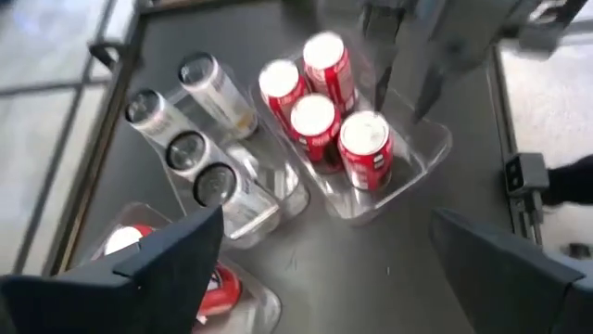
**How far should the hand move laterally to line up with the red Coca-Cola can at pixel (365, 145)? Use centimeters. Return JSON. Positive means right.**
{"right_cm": 6.4}

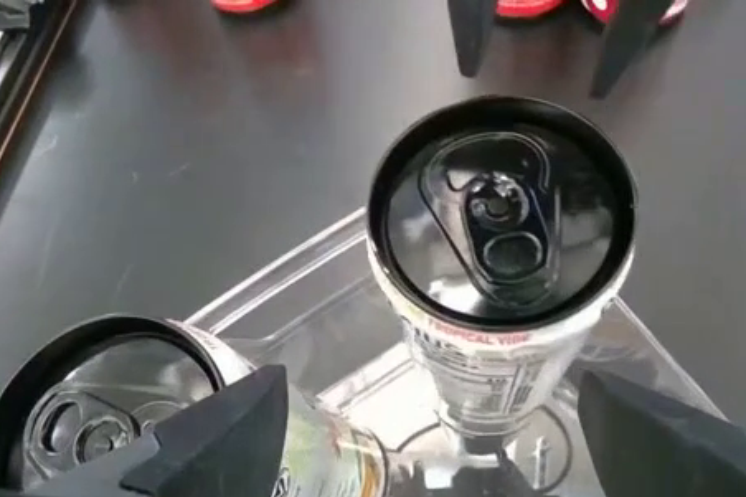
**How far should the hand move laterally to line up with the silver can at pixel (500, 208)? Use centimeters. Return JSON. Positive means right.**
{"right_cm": 1.3}

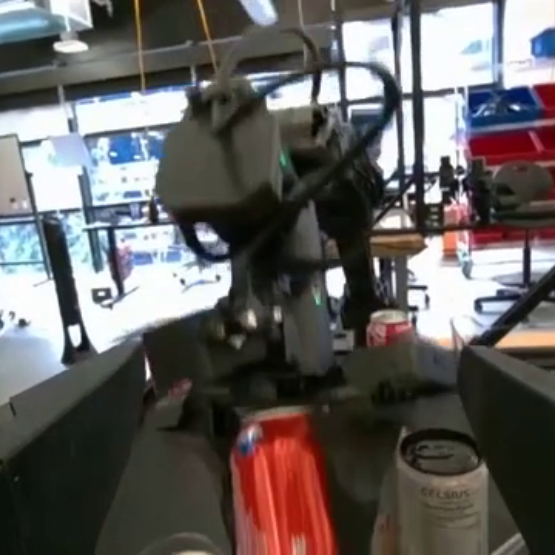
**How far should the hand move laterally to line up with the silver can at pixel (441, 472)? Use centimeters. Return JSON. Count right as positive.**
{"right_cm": 10.5}

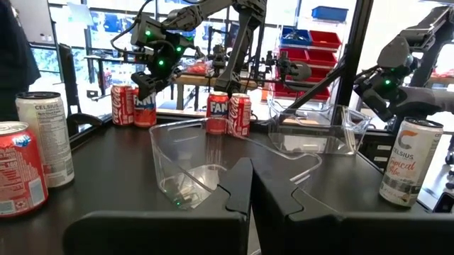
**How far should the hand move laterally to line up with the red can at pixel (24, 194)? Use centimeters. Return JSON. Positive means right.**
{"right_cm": -29.3}

